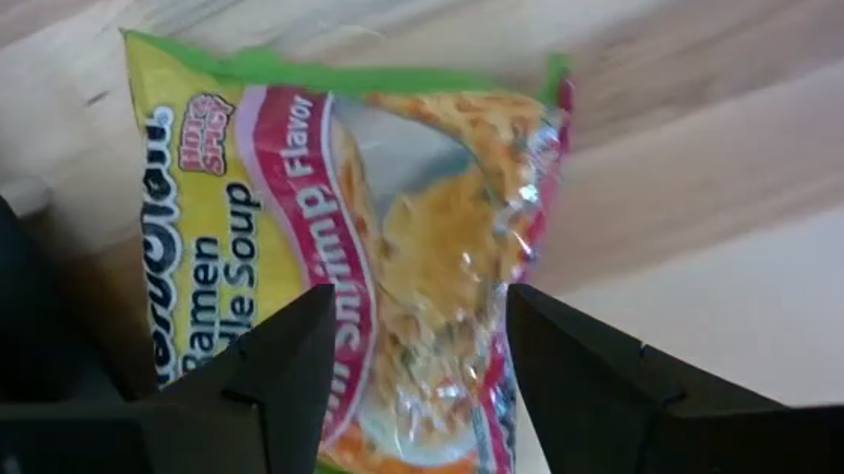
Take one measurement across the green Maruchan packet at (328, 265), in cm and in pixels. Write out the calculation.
Real size ≈ 9.0 cm
Edge pixels: (145, 254), (526, 278)
Size in the image = √((526 - 145)² + (278 - 254)²) = 382 px
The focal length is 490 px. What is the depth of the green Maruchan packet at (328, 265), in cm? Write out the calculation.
Distance = focal length × real size / size in the image = 490 × 9.0 / 382 = 11.5 cm
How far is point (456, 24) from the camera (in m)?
0.130
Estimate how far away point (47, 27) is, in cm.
12.7
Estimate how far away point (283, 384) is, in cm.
6.6
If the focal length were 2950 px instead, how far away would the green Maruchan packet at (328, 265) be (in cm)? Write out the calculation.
Distance = focal length × real size / size in the image = 2950 × 9.0 / 382 = 69.5 cm
